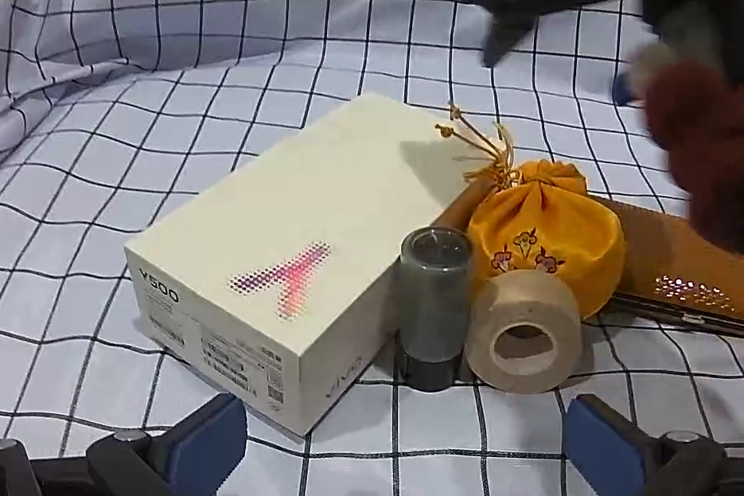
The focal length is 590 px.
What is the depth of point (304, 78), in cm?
44.0
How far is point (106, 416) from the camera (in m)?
0.221
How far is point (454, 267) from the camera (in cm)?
21.6
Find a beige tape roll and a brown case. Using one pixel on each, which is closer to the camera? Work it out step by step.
Beige tape roll: at (525, 318), depth ≈ 23.6 cm
Brown case: at (684, 283), depth ≈ 29.8 cm
Comparison: 23.6 < 29.8
Answer: beige tape roll
